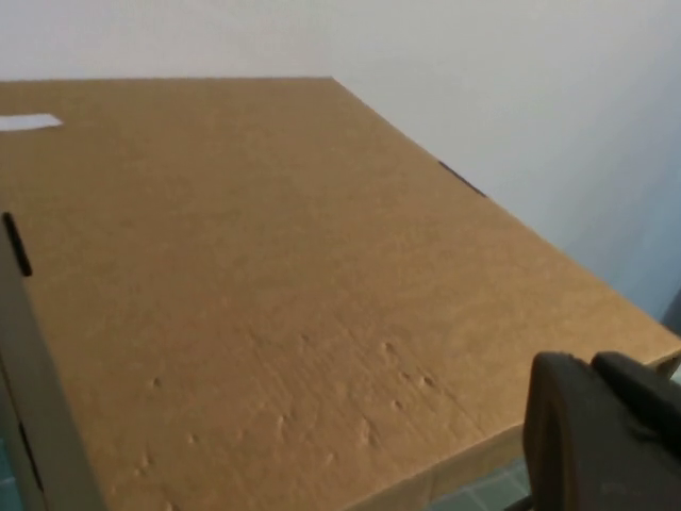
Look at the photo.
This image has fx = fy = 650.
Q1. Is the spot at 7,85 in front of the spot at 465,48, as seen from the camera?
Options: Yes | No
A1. Yes

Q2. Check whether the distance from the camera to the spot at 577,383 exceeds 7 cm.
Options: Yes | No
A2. Yes

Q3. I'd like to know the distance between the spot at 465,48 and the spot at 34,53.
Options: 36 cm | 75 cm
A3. 36 cm

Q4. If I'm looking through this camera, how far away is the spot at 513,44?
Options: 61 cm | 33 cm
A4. 61 cm

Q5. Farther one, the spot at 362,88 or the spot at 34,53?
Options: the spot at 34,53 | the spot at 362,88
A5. the spot at 362,88

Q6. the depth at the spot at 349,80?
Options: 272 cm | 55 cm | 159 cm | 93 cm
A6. 55 cm

